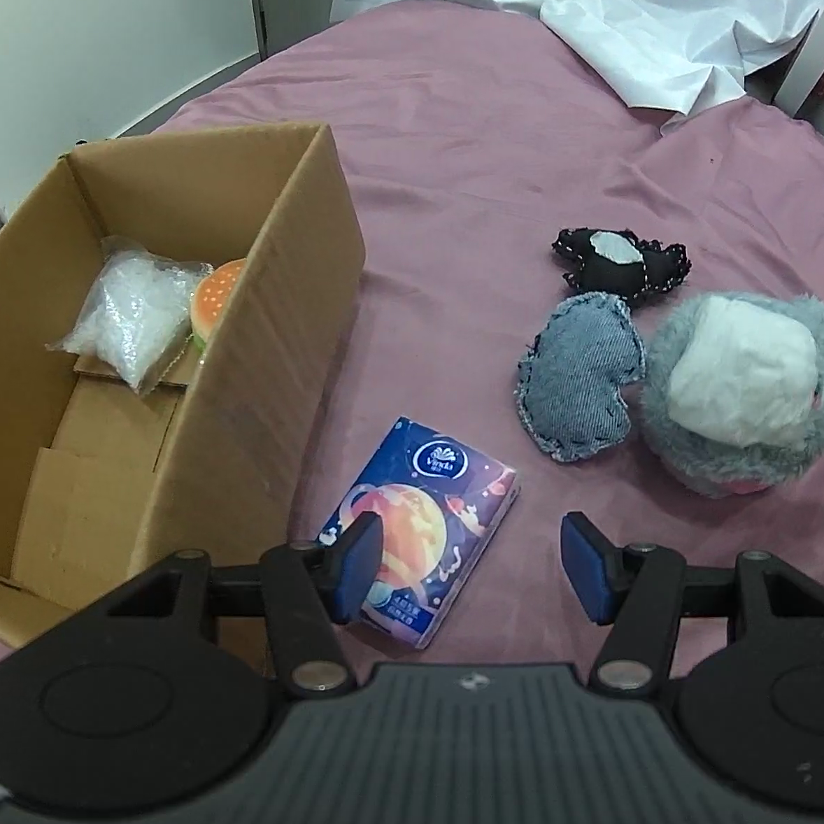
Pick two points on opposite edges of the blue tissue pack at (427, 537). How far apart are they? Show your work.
Real size ≈ 5.2 cm
Edge pixels: (348, 491), (474, 565)
Apparent size = √((474 − 348)² + (565 − 491)²) = 146 px
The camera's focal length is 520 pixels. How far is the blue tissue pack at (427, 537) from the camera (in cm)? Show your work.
Depth = focal length × real size / apparent size = 520 × 5.2 / 146 = 18.5 cm
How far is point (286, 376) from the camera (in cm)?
16.5
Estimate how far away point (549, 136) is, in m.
0.334
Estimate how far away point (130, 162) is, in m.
0.186
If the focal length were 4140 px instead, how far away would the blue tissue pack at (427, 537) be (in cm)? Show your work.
Depth = focal length × real size / apparent size = 4140 × 5.2 / 146 = 147.5 cm
